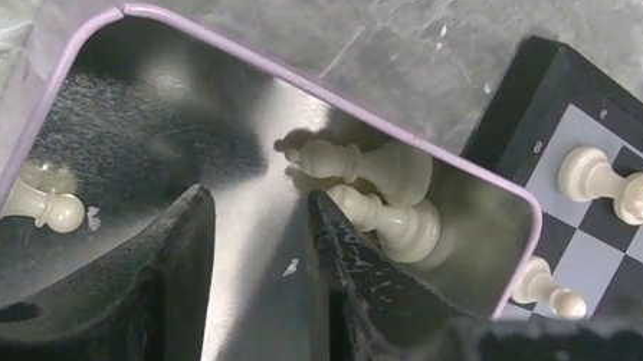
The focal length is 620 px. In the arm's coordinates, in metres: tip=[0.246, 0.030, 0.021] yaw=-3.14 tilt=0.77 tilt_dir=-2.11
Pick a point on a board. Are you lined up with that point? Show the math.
Board: pixel (561, 108)
Where the gripper would land if lowered vertically: (238, 183)
Offset right in the picture ≈ 0.099 m
Offset up in the picture ≈ 0.014 m
Picture right, in the arm's axes = (cos(yaw), sin(yaw)) = (cos(-3.14), sin(-3.14)) = (-1.000, -0.002)
Picture up, in the arm's axes = (-sin(yaw), cos(yaw)) = (0.002, -1.000)
Move = offset right · picture right + offset up · picture up = 0.099 · (-1.000, -0.002) + 0.014 · (0.002, -1.000) = (-0.099, -0.014) m
Target = tip + move = (0.246, 0.030) + (-0.099, -0.014) = (0.147, 0.016) m
Distance to move = √((-0.099)² + (-0.014)²) = 0.100 m
Lined up (within 0.02 m)? 0.100 ≥ 0.02, so no
